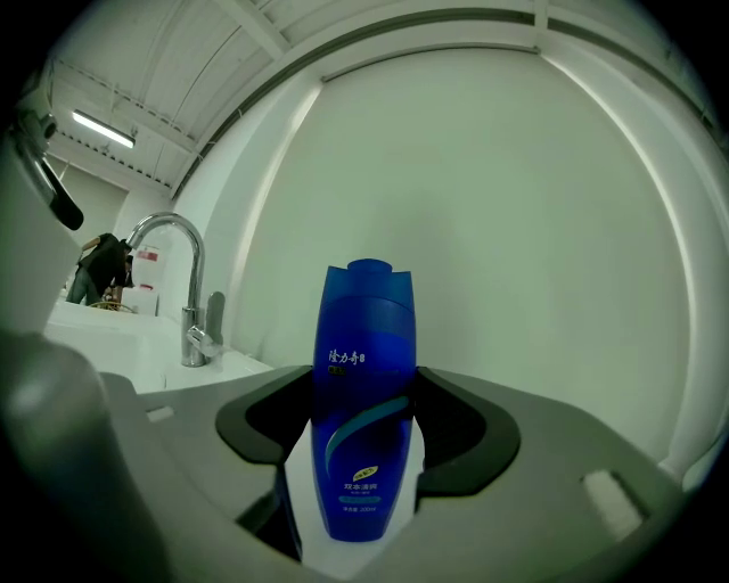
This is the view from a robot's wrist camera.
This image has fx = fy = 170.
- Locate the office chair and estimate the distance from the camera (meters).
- I don't see any office chair in this image.
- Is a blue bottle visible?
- yes
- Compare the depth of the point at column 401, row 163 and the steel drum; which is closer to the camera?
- The camera can't see the steel drum from here.
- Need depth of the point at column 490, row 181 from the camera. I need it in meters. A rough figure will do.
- 0.29 m, roughly.
